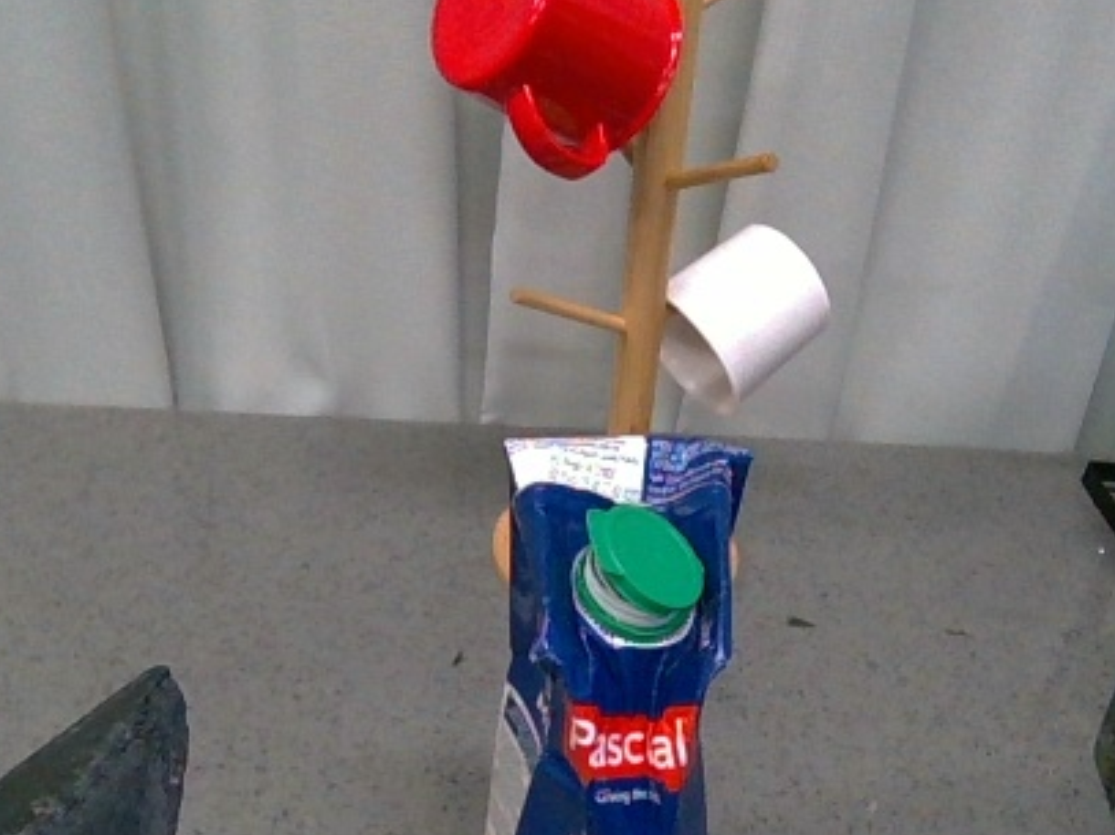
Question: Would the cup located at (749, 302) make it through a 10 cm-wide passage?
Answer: yes

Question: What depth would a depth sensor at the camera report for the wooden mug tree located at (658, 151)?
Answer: 45.7 cm

